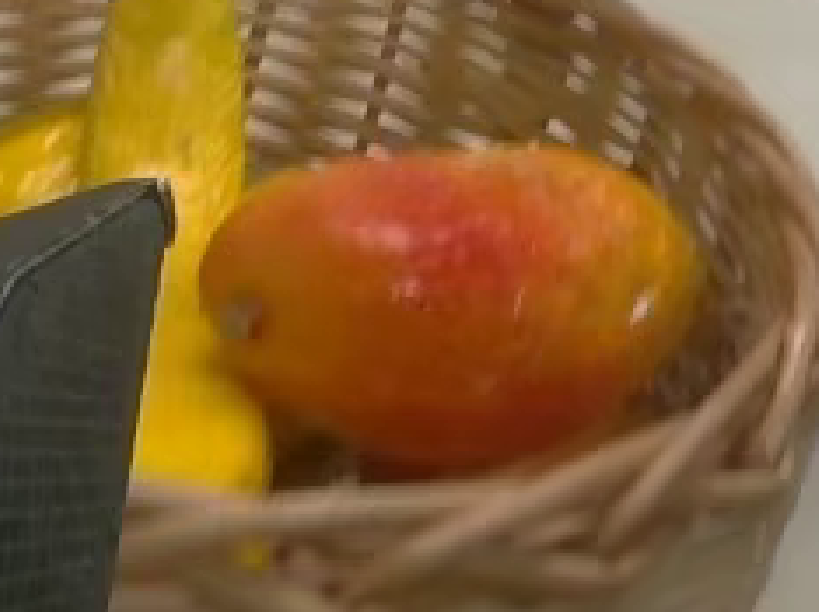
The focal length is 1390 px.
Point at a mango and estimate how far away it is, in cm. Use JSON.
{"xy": [460, 309], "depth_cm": 20.0}
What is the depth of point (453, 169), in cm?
22.2
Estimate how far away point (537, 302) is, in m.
0.206
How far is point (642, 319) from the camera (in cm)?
22.3
